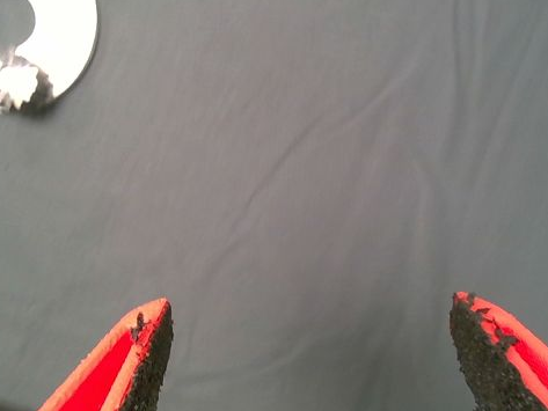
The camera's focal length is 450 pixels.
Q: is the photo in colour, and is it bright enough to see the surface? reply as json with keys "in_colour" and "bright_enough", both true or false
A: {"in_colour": true, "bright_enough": true}
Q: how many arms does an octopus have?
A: eight arms
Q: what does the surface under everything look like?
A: plain grey, slightly wrinkled cloth
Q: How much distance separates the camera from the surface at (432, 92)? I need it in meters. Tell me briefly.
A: In camera coordinates, the surface at (432, 92) has a depth of 0.362 metres.
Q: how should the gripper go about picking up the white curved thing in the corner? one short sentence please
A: move over toward the top left first so it's fully in view, then grip it gently by its edge.
